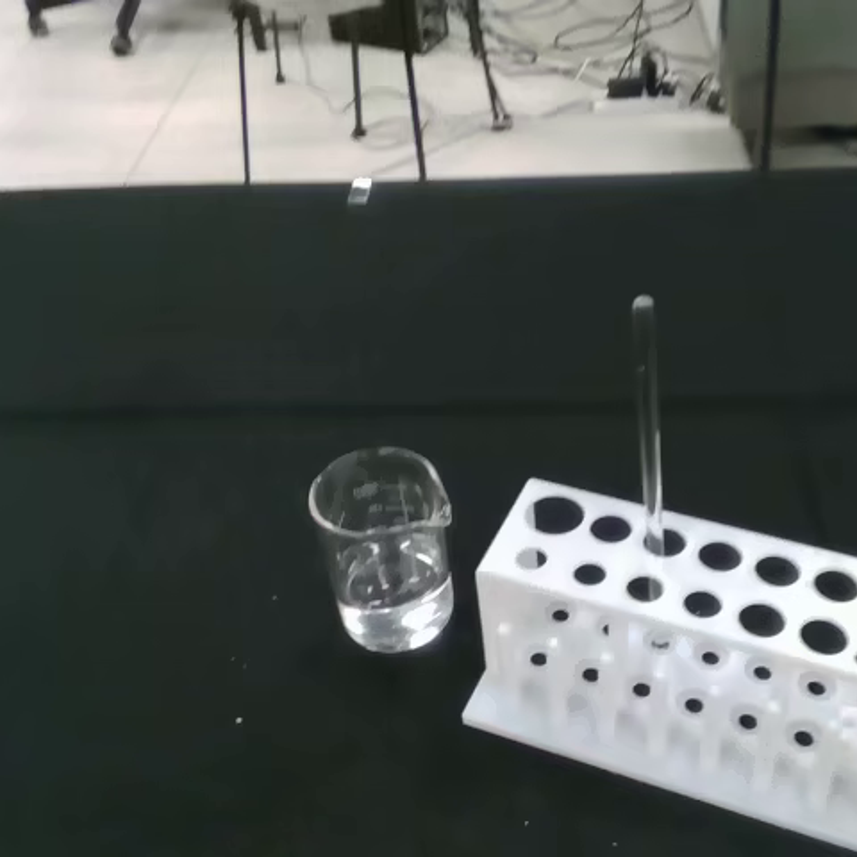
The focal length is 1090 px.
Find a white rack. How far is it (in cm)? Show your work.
Position in the image: (718, 672)
Edge pixels: (678, 791), (745, 531)
Apparent size = √((745 - 678)² + (791 - 531)²) = 268 px
Actual size ≈ 13.0 cm
Distance = focal length × actual size / apparent size = 1090 × 13.0 / 268 = 52.9 cm
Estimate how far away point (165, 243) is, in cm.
94.2
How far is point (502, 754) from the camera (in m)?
0.556
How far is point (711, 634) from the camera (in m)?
0.501
